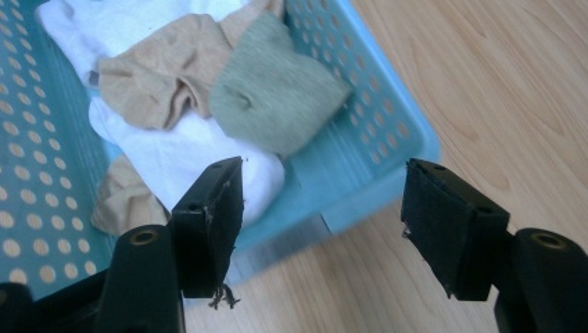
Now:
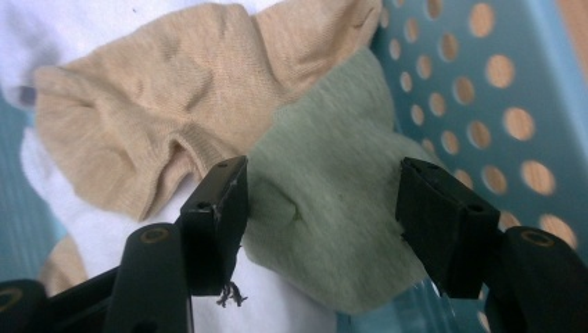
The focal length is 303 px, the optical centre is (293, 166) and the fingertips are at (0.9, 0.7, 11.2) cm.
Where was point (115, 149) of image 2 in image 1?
[145, 94]
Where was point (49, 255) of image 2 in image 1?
[106, 171]
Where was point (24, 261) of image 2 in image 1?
[90, 178]
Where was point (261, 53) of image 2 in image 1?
[223, 36]
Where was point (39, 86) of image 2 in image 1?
[101, 68]
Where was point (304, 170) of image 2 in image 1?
[249, 79]
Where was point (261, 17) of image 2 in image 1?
[222, 22]
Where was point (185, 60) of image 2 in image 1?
[180, 44]
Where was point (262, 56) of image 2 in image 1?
[223, 38]
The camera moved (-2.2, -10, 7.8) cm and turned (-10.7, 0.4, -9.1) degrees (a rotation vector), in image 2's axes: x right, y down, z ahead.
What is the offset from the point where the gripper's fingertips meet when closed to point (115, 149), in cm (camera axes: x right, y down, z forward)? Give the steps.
Match in image 1: (145, 94)
Lens distortion: small
Corrected for the turn = (145, 94) rotated by (10.7, -0.4, 9.1) degrees = (150, 5)
Disparity in y = 5 − 149 = -144 px
Pixels from centre = 5 − 166 = -161 px
Depth = (focal length × move down − pixels from centre × move ahead) ÷ disparity = (303 × (-10) − (-161) × 7.8) ÷ (-144) = (-3030 − (-1255.8)) ÷ (-144) = -1774.2 ÷ (-144) = 12.3 cm
Right of the camera = (x − centre x) × depth ÷ focal length = (115 − 293) × 12.3 ÷ 303 = -7.2 cm
Down from the camera = (y − centre y) × depth ÷ focal length = (149 − 166) × 12.3 ÷ 303 = -0.7 cm
Offset = (right, down, depth) − fingertips = (-7.2, -0.7, 12.3) − (0.9, 0.7, 11.2) = (-8.1, -1.4, 1.1) cm
Between the fingers? no
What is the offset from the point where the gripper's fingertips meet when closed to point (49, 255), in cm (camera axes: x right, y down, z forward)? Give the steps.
Match in image 1: (106, 171)
Lens distortion: small
Corrected for the turn = (106, 171) rotated by (10.7, -0.4, 9.1) degrees = (105, 83)
Disparity in y = 83 − 255 = -172 px
Pixels from centre = 83 − 166 = -83 px
Depth = (focal length × move down − pixels from centre × move ahead) ÷ disparity = (303 × (-10) − (-83) × 7.8) ÷ (-172) = (-3030 − (-647.4)) ÷ (-172) = -2382.6 ÷ (-172) = 13.9 cm
Right of the camera ≈ -11.4 cm
Down from the camera ≈ 4.1 cm
Offset = (right, down, depth) − fingertips = (-11.4, 4.1, 13.9) − (0.9, 0.7, 11.2) = (-12.3, 3.4, 2.7) cm
Between the fingers? no
